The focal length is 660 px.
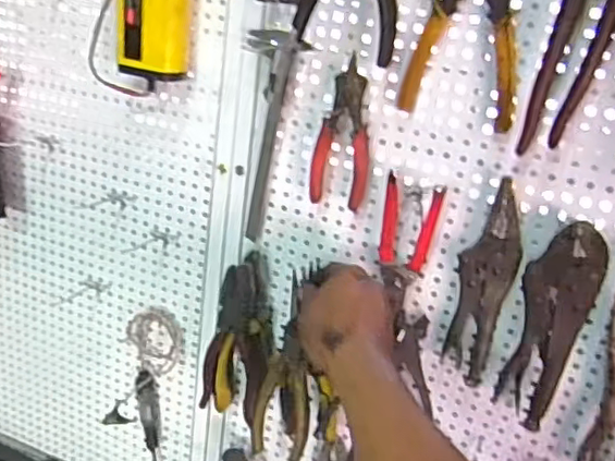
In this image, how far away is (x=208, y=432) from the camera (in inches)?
34.90

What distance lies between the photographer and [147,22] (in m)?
0.655

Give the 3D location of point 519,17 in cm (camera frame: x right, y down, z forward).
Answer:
(18.3, -18.5, 57.7)

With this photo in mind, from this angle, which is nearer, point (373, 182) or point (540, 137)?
point (540, 137)

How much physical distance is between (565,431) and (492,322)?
0.140m

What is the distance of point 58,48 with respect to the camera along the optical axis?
30.47 inches

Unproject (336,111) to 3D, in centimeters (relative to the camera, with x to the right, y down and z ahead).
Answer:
(2.8, -11.5, 63.5)

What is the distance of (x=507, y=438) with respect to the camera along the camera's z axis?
0.712 meters

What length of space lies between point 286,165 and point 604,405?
1.277 feet

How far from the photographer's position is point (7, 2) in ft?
2.539

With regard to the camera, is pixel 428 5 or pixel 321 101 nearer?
pixel 428 5

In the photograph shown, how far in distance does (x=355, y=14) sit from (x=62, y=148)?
42.0cm

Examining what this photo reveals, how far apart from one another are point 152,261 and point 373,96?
13.98 inches

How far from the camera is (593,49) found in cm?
54.3

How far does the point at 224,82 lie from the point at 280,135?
0.085 metres

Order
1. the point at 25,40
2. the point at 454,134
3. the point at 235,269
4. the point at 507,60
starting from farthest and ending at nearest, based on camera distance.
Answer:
1. the point at 25,40
2. the point at 235,269
3. the point at 454,134
4. the point at 507,60

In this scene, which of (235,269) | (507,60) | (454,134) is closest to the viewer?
(507,60)

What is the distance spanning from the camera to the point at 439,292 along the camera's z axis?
686mm

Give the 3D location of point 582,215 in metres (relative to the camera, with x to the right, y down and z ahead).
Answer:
(0.247, -0.015, 0.610)

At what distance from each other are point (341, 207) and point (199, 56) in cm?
22.6

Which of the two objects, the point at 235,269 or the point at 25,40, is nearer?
the point at 235,269

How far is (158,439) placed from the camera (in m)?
0.909

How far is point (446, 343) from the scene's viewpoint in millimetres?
691
